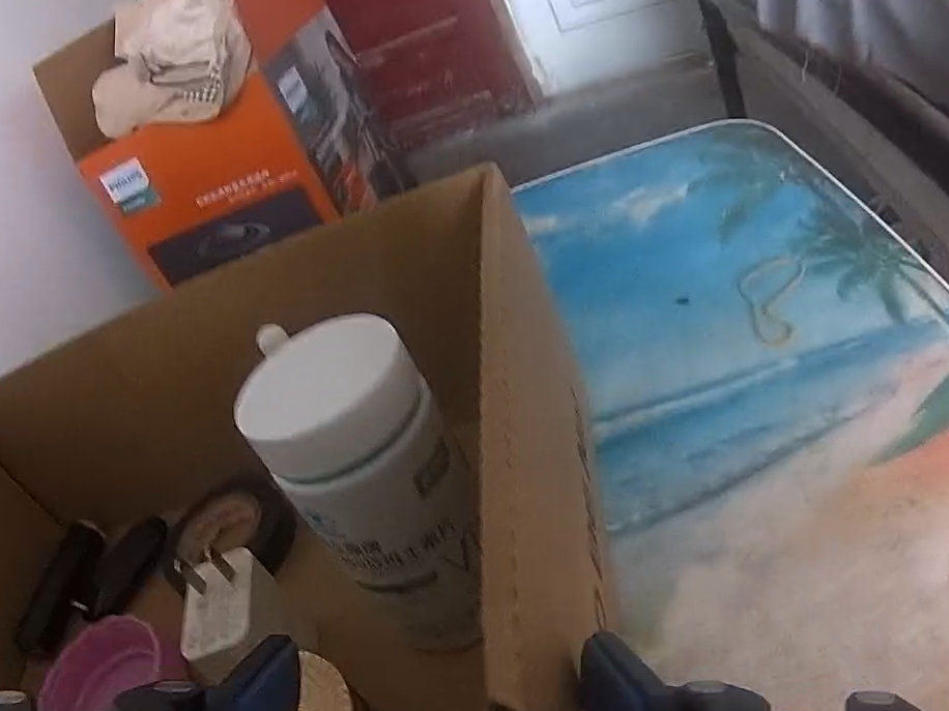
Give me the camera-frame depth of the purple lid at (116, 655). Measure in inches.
11.2 in.
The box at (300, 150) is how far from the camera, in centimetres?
115.4 cm.
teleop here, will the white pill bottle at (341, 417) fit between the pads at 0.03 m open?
No.
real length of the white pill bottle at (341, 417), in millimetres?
112 mm.
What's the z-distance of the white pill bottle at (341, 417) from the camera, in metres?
0.189 m.
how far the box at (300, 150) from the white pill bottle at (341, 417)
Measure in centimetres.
110.1 cm.
